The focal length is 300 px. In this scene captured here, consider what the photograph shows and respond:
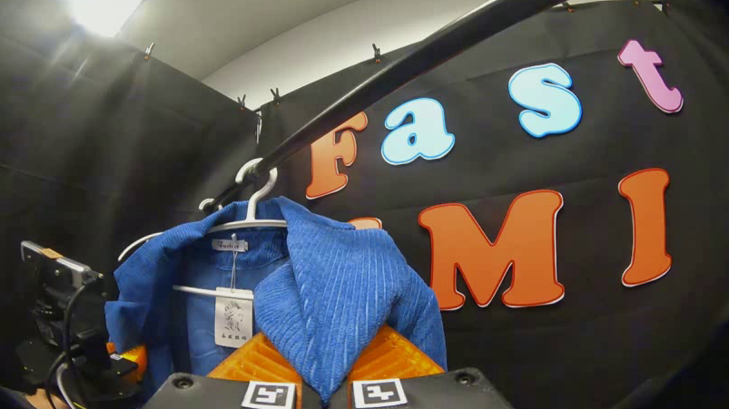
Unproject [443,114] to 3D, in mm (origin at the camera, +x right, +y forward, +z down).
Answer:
(243, 801, -294)

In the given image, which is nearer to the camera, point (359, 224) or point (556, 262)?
point (556, 262)

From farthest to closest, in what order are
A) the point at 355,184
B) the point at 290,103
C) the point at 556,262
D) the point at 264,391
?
the point at 290,103, the point at 355,184, the point at 556,262, the point at 264,391

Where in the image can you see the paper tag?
(234, 318)

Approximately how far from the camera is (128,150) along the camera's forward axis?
76.2 centimetres

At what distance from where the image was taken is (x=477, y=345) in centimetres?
63.4

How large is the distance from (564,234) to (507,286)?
19.1 centimetres

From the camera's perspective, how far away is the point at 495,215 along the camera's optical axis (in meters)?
0.660

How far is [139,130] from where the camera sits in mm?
804

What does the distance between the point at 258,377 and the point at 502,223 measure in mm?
673

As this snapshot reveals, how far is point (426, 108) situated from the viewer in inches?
33.15

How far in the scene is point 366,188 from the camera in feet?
2.955

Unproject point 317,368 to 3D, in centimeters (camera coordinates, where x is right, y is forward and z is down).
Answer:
(-1.5, 9.3, 7.2)

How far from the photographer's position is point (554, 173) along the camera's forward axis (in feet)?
1.912

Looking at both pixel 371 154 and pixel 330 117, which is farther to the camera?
pixel 371 154

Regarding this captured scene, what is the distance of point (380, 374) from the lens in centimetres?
9.2

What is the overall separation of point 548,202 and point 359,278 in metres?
0.613

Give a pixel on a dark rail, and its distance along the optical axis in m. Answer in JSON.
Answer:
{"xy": [444, 46], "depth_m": 0.133}

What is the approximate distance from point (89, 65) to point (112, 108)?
0.249 m
